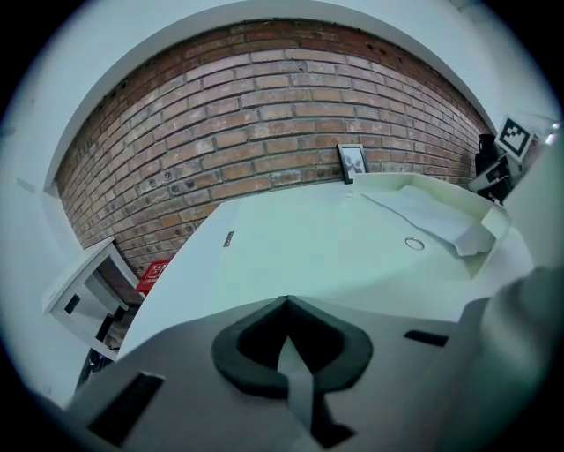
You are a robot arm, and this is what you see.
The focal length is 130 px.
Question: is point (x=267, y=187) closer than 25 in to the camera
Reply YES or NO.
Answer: YES

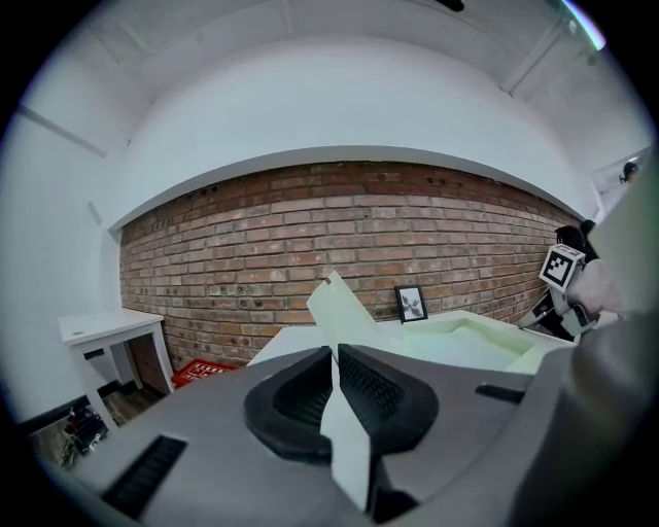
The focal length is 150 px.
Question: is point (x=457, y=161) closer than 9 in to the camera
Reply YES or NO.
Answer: NO

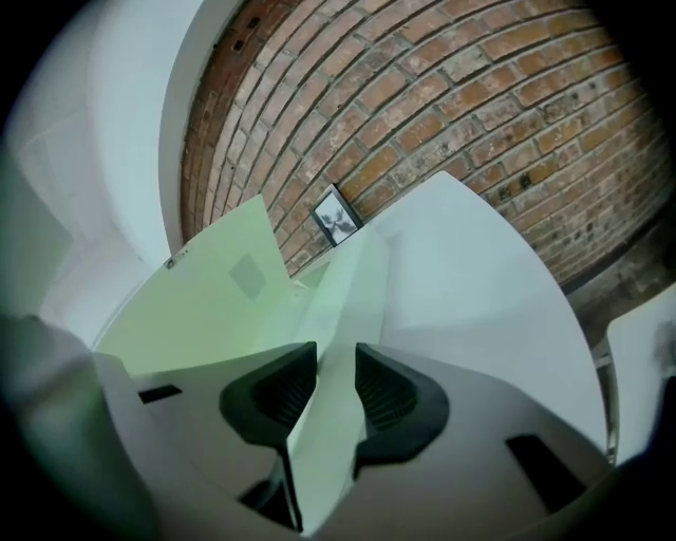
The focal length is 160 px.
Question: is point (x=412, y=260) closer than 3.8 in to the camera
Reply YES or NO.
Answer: NO

